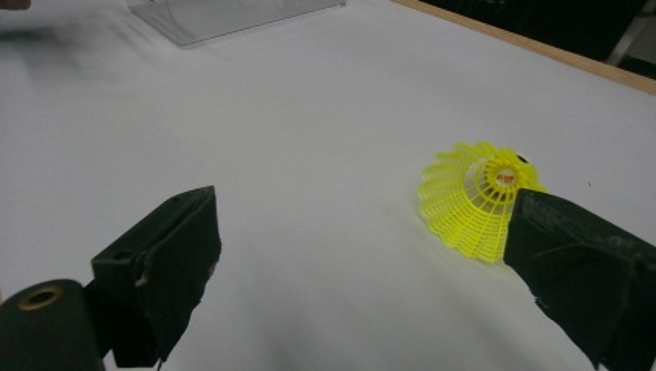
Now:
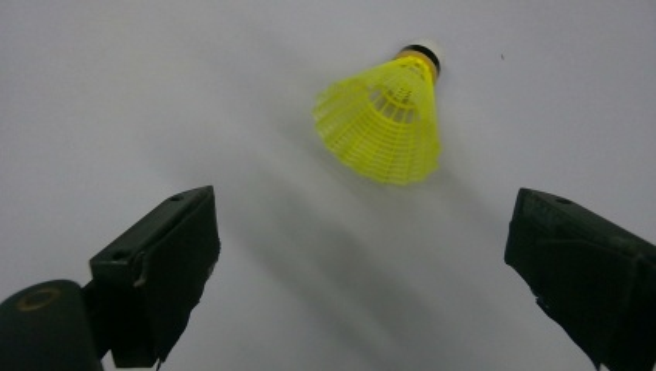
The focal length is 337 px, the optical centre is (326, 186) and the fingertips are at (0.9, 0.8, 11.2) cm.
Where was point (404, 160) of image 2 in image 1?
[493, 242]
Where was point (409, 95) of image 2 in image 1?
[504, 195]
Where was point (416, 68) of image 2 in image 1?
[513, 173]
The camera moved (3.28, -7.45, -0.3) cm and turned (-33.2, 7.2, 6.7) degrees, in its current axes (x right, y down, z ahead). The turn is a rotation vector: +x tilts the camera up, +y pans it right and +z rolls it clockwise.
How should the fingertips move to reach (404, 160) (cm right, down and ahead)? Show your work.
Match in image 1: (493, 242)
Lens distortion: small
Without the rotation = (493, 242) rotated by (33.2, -7.2, -6.7) degrees = (448, 21)
Shift in y = 21 - 160 = -139 px
Pixels from centre = 21 - 186 = -165 px
Depth = (focal length * move down - pixels from centre * move ahead) / shift = (337 * (-7.45) - (-165) * (-0.3)) / (-139) = (-2510.65 - 49.5) / (-139) = -2560.15 / (-139) = 18.4 cm
Right of the camera = (x - centre x) * depth / focal length = (404 - 326) * 18.4 / 337 = 4.3 cm
Down from the camera = (y - centre y) * depth / focal length = (160 - 186) * 18.4 / 337 = -1.4 cm
From the fingertips = (right, down, depth) - fingertips = (4.3, -1.4, 18.4) - (0.9, 0.8, 11.2) = (3.4, -2.2, 7.2) cm
Between the fingers? no
